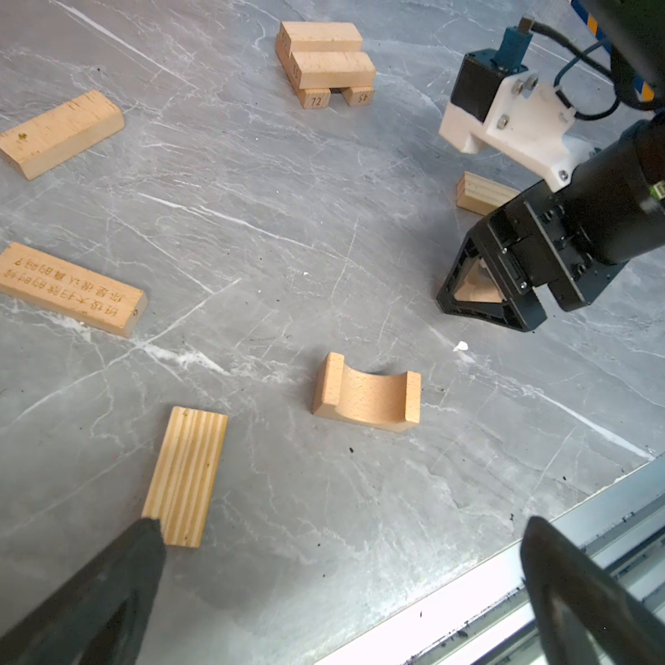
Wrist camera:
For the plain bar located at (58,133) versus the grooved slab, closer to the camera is the grooved slab.
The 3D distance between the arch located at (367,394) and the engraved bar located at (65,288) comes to 18.2 centimetres.
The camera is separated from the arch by 23.7 centimetres.
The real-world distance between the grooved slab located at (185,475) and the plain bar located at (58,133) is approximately 22.3 centimetres.
